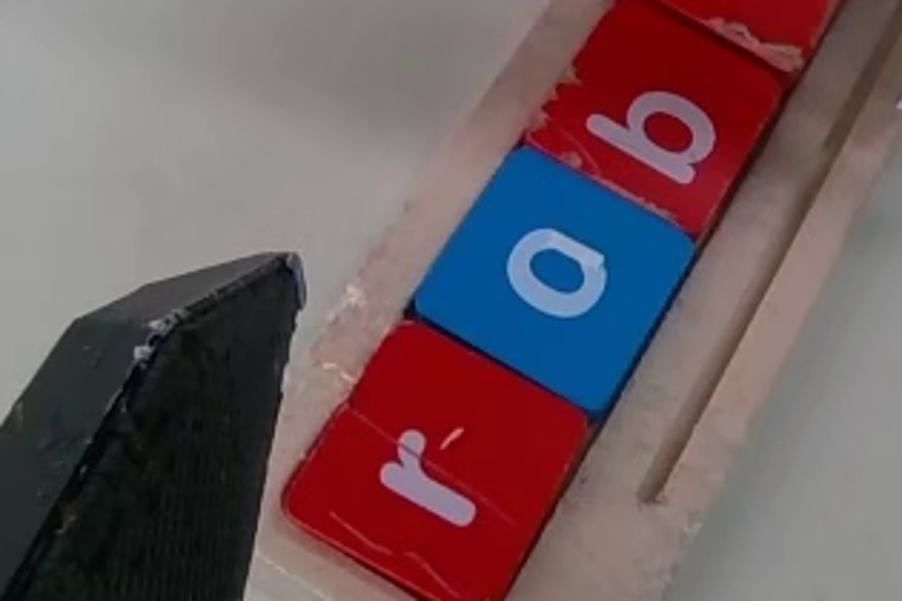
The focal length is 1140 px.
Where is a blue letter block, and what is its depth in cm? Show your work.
Location: (559, 279)
Opposite edges: (463, 223), (652, 330)
Apparent size = sqrt((652 - 463)^2 + (330 - 223)^2) = 217 px
True size ≈ 3.2 cm
Distance from the camera = focal length * true size / apparent size = 1140 * 3.2 / 217 = 16.8 cm
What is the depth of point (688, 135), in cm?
17.6
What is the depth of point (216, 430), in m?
0.083
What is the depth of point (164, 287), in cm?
8.9
